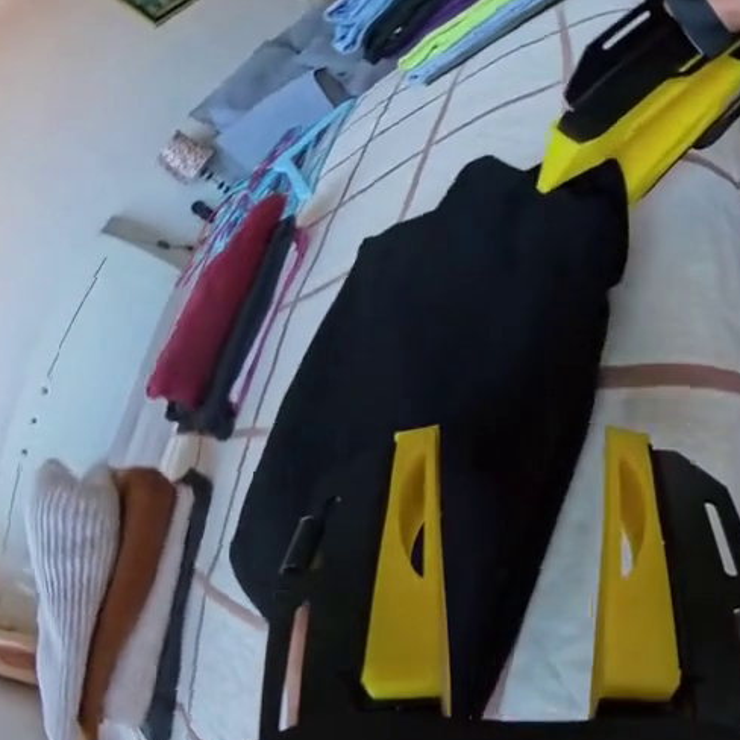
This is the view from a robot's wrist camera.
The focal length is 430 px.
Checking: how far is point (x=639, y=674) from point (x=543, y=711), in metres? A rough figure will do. 0.18 metres
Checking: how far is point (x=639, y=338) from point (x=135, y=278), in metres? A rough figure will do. 2.78 metres
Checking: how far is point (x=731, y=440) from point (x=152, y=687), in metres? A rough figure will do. 0.73 metres
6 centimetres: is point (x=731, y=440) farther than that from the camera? yes
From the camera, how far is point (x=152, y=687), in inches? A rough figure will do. 19 inches
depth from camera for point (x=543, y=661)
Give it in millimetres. 173 millimetres
